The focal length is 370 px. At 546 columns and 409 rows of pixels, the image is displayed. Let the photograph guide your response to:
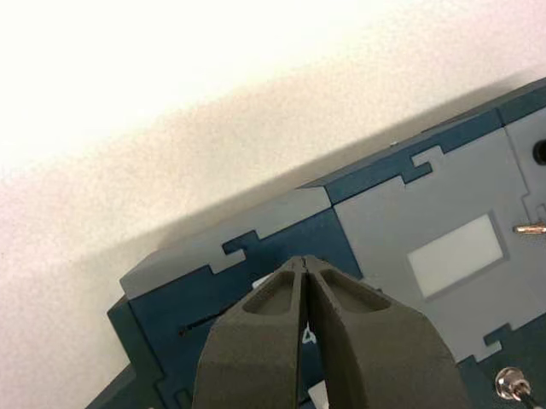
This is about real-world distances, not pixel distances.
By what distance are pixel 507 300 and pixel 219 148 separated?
0.618ft

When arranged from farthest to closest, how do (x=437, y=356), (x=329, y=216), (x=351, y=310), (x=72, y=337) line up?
(x=72, y=337), (x=329, y=216), (x=351, y=310), (x=437, y=356)

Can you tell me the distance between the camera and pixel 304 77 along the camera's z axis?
25.5 centimetres

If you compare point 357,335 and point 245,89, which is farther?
point 245,89

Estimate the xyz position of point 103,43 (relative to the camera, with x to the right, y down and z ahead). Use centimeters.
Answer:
(-10.8, -10.3, 23.6)

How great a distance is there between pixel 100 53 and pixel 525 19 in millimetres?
311

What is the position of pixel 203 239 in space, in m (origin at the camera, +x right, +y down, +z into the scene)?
(-0.031, 0.015, 0.164)

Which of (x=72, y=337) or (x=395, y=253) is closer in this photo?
(x=395, y=253)

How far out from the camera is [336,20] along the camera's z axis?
258mm

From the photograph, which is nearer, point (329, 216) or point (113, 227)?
point (329, 216)

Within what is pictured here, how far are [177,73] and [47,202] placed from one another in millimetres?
116

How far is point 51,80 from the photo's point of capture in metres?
0.232

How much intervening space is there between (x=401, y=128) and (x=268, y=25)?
0.387 ft

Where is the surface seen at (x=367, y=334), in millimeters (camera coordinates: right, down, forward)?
(20, 28, 78)

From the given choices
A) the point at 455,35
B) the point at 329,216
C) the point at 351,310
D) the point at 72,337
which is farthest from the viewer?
the point at 455,35

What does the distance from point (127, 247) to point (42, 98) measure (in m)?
0.107

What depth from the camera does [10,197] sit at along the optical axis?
0.230 metres

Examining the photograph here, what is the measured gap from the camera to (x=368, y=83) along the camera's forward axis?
0.860ft

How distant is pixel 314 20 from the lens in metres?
0.256

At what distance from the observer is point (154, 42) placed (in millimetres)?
241

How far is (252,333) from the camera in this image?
0.255ft

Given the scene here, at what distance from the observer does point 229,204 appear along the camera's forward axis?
0.249 m
